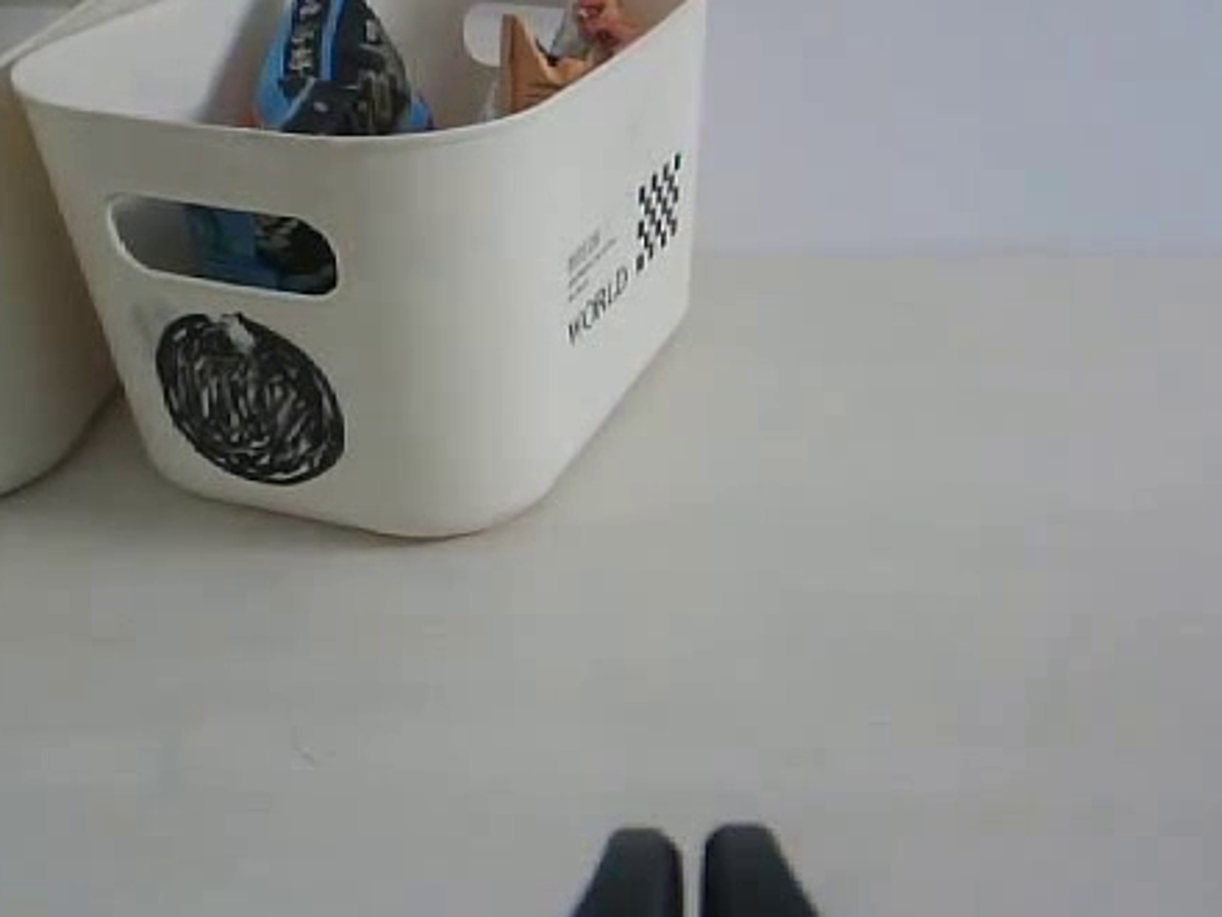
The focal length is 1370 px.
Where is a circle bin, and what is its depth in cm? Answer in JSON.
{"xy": [467, 362], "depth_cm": 42.5}
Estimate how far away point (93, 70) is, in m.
0.456
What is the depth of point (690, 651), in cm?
42.1
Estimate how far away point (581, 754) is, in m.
0.383
